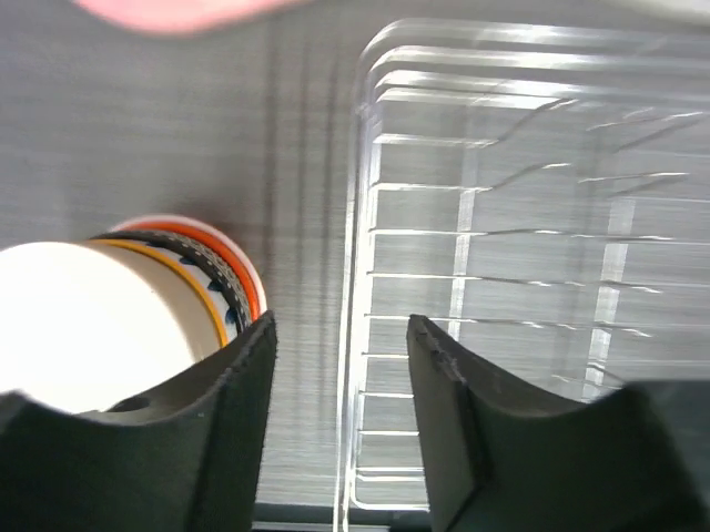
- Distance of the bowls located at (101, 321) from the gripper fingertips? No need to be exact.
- 9 centimetres
